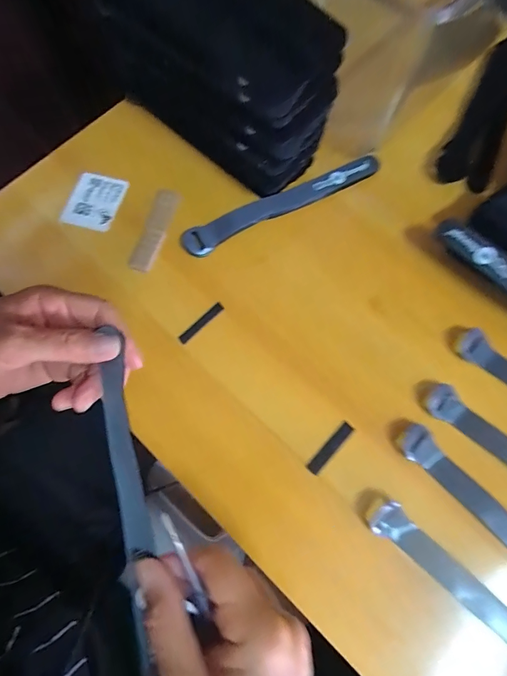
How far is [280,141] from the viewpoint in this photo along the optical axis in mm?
291

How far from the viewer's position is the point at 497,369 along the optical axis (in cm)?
29.7

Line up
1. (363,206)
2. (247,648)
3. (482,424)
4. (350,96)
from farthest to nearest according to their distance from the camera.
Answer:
(350,96), (363,206), (482,424), (247,648)

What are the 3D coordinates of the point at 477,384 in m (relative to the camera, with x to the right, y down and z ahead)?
(0.180, 0.037, 0.298)

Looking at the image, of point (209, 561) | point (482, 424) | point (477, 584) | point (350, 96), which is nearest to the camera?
point (209, 561)

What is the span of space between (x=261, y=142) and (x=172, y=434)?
0.817ft

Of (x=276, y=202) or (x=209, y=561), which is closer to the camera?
(x=209, y=561)

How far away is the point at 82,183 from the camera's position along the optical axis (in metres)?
0.368

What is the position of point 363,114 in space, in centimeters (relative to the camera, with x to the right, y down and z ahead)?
(12.4, -25.0, 41.4)

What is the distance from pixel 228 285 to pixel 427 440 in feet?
0.665

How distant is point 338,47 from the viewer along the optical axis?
10.22 inches

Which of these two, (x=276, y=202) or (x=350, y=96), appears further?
(x=350, y=96)

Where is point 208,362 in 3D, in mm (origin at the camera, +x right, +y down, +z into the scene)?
(-38, 20, 309)

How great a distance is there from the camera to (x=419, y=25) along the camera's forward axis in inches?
16.85

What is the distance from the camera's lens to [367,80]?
419 millimetres

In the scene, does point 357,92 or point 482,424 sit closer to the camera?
point 482,424

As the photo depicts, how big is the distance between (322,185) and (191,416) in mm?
241

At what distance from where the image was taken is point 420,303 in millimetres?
322

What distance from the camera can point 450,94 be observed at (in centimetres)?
37.8

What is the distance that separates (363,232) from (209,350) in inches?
6.97

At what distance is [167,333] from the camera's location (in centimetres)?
31.3

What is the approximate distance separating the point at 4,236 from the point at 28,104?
169 mm

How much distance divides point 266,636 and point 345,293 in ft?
0.802
